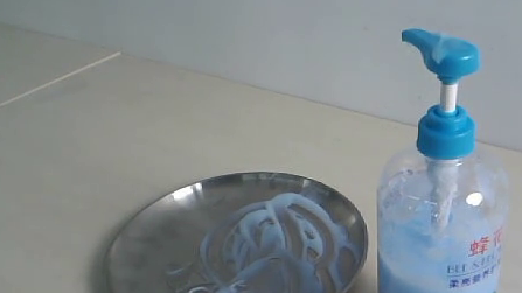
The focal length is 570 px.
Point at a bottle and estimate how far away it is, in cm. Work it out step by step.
Location: (442, 203)
Edge pixels: (377, 202), (504, 218)
Span in the image = √((504 − 377)² + (218 − 202)²) = 128 px
Real span ≈ 8.5 cm
Depth = focal length × real span / span in the image = 570 × 8.5 / 128 = 37.9 cm
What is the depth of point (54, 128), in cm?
84.2
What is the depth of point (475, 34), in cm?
68.5
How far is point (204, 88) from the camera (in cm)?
93.5
